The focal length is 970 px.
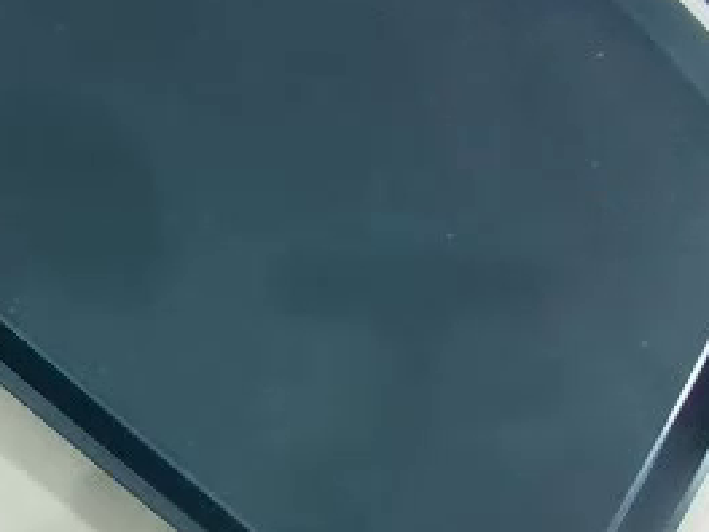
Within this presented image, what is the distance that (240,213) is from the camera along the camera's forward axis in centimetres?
28.0

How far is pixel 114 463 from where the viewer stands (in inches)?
9.32

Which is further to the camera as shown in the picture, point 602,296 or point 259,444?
point 602,296

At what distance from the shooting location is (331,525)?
26.9 cm

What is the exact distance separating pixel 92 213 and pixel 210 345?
0.049 metres

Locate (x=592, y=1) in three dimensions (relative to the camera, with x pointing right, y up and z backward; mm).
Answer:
(92, 100, -354)

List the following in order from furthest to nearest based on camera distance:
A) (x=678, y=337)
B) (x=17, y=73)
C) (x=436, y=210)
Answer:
1. (x=678, y=337)
2. (x=436, y=210)
3. (x=17, y=73)

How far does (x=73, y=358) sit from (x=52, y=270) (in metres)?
0.025

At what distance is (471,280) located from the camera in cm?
30.5

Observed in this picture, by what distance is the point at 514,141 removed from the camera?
1.061ft

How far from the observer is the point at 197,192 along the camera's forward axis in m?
0.276

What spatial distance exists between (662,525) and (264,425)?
139mm

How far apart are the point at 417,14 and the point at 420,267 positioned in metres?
0.087

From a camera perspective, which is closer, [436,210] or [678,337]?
[436,210]

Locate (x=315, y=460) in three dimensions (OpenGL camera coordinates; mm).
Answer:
(-10, -55, -272)

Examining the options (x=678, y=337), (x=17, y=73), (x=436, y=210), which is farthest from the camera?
(x=678, y=337)

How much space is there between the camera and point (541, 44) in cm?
33.9

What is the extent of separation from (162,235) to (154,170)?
1.9 cm

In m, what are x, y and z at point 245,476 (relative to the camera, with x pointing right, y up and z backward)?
(-0.029, -0.058, -0.263)

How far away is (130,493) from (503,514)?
4.65 inches

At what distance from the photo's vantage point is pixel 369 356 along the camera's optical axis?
0.285 m

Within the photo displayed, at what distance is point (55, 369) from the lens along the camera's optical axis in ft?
0.816
